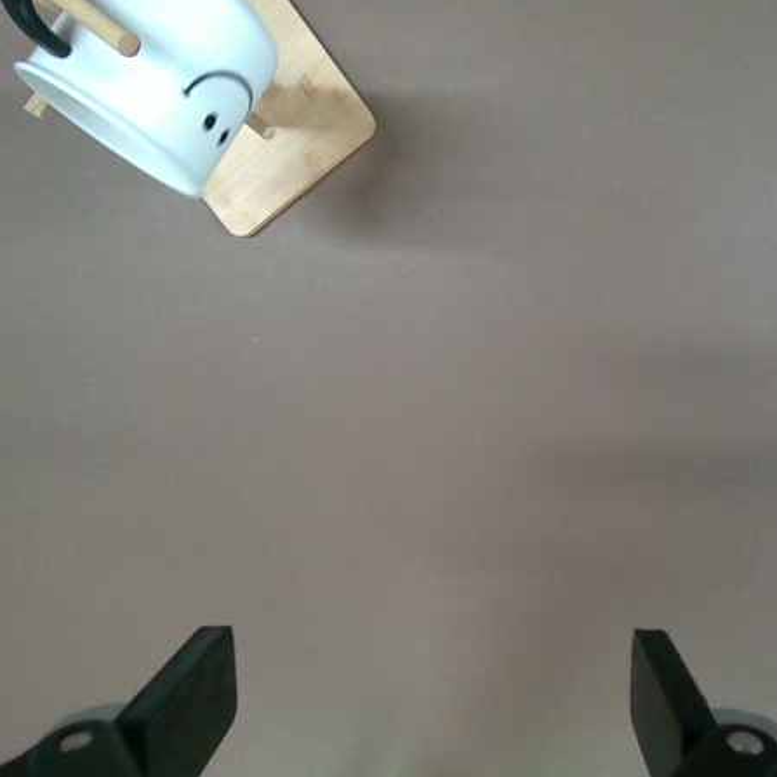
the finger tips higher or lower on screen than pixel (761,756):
higher
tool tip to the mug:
28 centimeters
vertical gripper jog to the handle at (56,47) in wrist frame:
up 21 centimeters
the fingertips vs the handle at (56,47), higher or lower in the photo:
lower
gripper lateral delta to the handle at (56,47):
left 17 centimeters
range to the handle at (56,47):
29 centimeters
